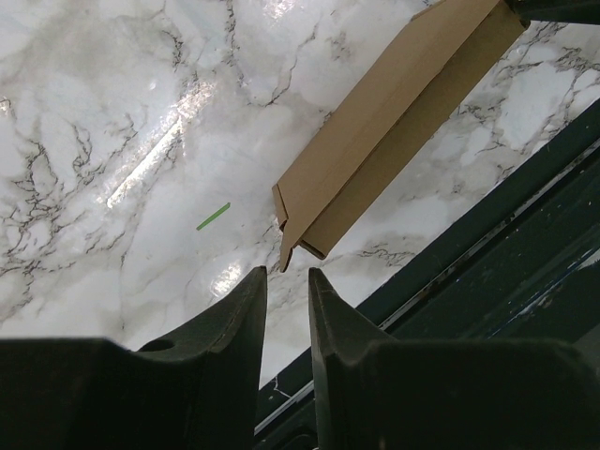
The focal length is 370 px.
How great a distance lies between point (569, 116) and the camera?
0.804 feet

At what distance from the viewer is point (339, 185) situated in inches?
5.36

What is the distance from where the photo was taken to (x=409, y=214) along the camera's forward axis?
0.26 meters

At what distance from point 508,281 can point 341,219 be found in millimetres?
193

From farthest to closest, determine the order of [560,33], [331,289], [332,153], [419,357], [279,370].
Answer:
[279,370] > [560,33] > [332,153] > [331,289] > [419,357]

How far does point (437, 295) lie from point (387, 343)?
0.885 ft

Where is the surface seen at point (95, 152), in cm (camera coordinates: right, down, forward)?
(-12.6, -4.7, 22.1)

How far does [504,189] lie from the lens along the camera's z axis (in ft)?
0.85

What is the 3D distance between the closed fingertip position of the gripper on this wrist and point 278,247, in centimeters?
10.5

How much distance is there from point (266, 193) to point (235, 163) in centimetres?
2.7

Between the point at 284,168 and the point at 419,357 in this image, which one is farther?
the point at 284,168

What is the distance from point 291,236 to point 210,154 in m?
0.11

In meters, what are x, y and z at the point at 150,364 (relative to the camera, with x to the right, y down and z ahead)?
(-0.018, 0.016, 0.043)

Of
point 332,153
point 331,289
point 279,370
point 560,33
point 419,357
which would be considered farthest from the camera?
point 279,370

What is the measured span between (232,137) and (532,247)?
0.23m

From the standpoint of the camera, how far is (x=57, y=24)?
198 mm

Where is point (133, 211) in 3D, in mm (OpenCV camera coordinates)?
(-109, -12, 235)

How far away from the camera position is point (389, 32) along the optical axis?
216 millimetres

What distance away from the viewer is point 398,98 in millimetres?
138

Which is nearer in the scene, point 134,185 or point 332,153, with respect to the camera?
point 332,153

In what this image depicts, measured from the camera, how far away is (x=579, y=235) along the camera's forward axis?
0.28m

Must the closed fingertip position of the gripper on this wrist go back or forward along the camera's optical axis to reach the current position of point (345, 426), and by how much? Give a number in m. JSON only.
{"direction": "back", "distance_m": 0.094}

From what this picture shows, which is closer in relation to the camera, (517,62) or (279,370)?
(517,62)

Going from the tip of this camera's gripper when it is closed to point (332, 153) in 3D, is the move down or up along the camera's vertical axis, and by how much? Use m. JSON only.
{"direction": "up", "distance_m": 0.053}

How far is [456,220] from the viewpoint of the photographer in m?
0.26

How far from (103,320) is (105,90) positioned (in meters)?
0.15

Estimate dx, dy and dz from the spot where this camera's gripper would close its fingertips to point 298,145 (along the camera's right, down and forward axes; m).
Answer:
(0.004, -0.072, 0.083)
